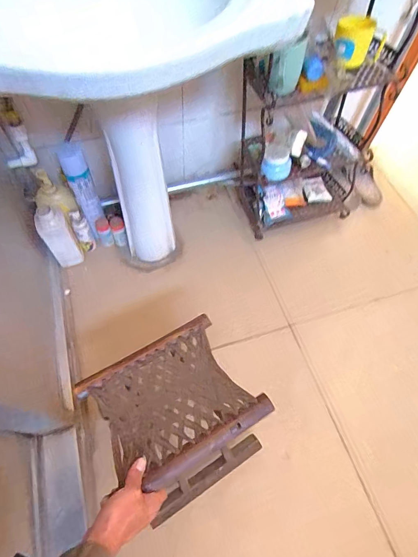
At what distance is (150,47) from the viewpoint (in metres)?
0.80

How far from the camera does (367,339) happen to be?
37.88 inches

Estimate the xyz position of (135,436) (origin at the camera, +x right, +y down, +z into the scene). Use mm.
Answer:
(-132, 275, 586)

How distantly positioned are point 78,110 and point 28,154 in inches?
7.84

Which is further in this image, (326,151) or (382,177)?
(382,177)

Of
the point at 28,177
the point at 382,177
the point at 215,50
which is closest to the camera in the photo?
the point at 215,50

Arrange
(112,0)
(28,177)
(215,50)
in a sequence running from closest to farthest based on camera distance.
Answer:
1. (215,50)
2. (112,0)
3. (28,177)

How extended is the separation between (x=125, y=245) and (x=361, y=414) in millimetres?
817

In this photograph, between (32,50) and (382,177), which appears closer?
(32,50)

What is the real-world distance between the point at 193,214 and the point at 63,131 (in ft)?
1.50

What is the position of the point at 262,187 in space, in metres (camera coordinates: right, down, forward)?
(0.141, -0.248, 0.890)

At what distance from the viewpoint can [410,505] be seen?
0.80 metres

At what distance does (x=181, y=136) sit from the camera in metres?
1.00

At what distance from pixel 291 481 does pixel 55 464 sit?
2.288 ft

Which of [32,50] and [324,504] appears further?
[324,504]

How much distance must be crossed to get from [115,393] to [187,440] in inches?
6.52

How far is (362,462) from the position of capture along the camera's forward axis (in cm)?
85.7

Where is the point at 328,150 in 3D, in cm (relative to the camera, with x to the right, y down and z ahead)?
(32.6, -35.6, 91.4)

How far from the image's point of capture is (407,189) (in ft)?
4.12

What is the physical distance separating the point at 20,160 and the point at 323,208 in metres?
0.91

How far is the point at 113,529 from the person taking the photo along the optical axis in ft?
1.45

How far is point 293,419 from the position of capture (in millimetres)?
905

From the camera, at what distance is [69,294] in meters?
0.96
